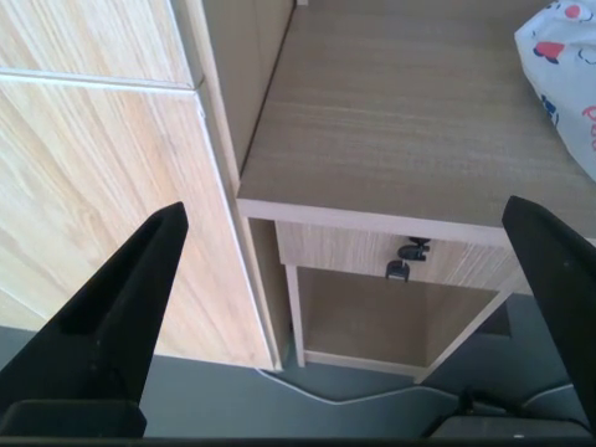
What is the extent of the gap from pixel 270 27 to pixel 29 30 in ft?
0.800

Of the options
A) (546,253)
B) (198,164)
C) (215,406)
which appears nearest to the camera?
(546,253)

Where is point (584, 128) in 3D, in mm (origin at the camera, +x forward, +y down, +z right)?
(367, -86, 261)

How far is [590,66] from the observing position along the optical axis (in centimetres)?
34.8

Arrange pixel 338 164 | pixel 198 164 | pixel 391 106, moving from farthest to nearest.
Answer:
1. pixel 391 106
2. pixel 338 164
3. pixel 198 164

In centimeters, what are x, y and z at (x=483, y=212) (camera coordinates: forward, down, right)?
(36.5, -0.9, 16.8)

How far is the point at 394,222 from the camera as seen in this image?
37.0cm

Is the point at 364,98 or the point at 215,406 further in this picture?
the point at 215,406

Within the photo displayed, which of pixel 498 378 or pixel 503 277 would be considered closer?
pixel 503 277

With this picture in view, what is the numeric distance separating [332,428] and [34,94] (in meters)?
0.855

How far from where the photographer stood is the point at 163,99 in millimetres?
302

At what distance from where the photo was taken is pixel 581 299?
0.091 meters

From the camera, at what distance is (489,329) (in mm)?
1028

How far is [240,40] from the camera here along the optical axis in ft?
1.152

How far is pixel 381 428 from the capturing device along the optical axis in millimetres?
899

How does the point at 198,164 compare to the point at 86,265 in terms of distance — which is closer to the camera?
the point at 198,164

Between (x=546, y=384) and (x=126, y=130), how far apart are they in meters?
1.050

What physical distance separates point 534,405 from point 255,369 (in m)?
0.649

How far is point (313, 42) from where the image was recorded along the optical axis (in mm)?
512

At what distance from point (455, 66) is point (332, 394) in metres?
0.748

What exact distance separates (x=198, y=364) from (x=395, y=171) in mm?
785

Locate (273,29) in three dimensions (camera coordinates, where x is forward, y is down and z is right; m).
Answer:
(0.467, -0.218, -0.026)

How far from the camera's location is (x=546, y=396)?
0.917 meters
